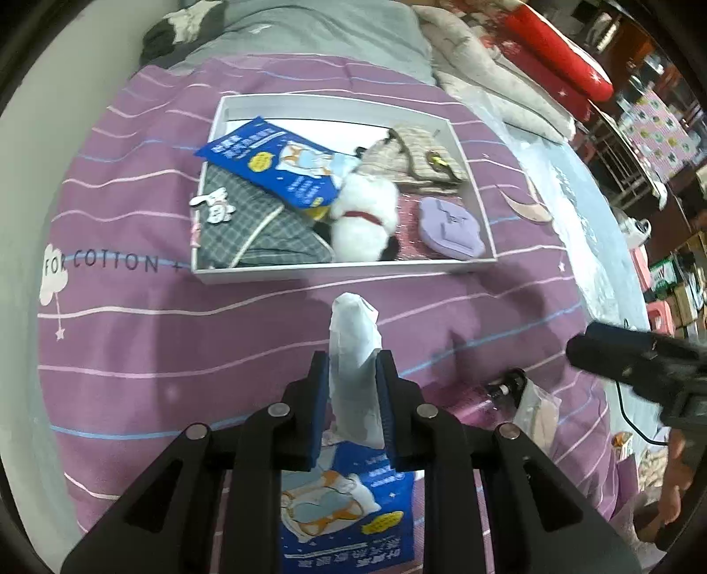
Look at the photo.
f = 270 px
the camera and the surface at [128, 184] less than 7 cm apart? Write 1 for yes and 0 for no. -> 0
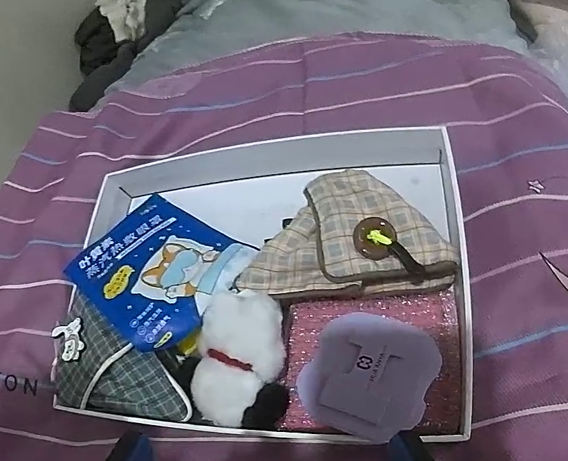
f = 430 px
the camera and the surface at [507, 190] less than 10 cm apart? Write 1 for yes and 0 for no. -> 0
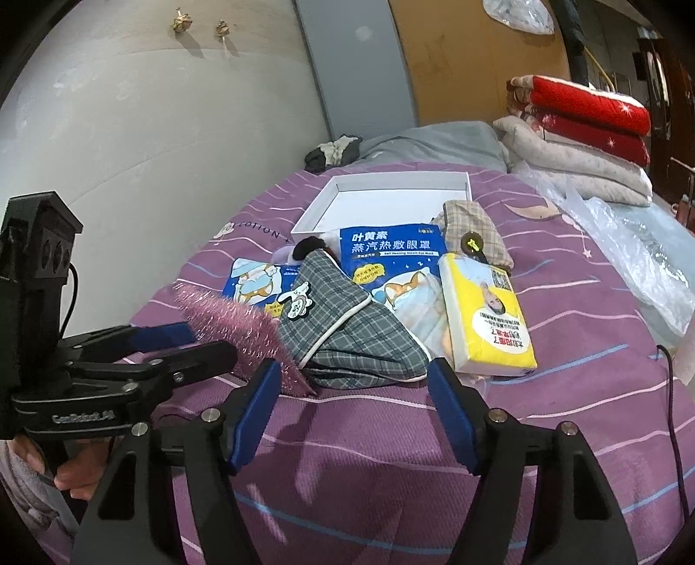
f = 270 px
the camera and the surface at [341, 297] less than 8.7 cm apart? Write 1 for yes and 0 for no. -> 0
